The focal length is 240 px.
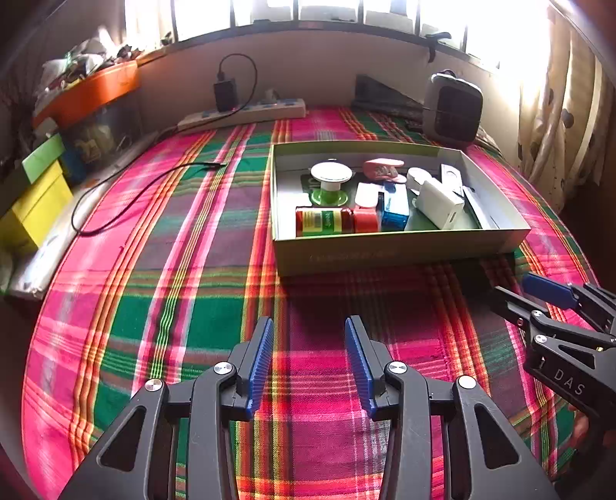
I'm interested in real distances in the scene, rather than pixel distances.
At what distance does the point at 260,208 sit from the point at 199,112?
0.38m

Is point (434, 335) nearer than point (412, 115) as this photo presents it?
Yes

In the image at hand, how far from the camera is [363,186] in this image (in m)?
0.19

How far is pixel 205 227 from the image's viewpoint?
197mm

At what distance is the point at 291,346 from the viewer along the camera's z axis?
132mm

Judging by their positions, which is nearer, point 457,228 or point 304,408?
point 304,408

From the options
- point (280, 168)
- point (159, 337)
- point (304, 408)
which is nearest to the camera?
point (304, 408)

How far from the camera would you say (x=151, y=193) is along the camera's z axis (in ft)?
0.79

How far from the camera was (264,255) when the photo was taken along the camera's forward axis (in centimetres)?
17.5

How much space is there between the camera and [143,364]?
11.9cm

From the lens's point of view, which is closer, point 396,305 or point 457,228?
point 396,305

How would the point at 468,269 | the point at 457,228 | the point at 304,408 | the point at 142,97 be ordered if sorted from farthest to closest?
1. the point at 142,97
2. the point at 457,228
3. the point at 468,269
4. the point at 304,408

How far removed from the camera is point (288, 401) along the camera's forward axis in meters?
0.11

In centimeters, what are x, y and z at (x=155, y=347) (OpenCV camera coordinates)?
(-10.1, 5.8, 12.7)

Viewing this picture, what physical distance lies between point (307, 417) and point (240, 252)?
125mm

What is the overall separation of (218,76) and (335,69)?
0.821 feet

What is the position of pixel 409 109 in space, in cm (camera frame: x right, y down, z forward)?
(22.6, -33.5, 40.9)

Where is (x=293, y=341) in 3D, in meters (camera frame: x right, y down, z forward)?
(-0.008, 0.047, 0.134)

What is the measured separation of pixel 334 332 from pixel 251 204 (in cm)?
14.1

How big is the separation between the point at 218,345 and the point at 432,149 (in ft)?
0.98

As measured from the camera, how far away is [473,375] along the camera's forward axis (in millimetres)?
112

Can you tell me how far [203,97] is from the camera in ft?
1.36

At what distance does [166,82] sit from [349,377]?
2.118ft
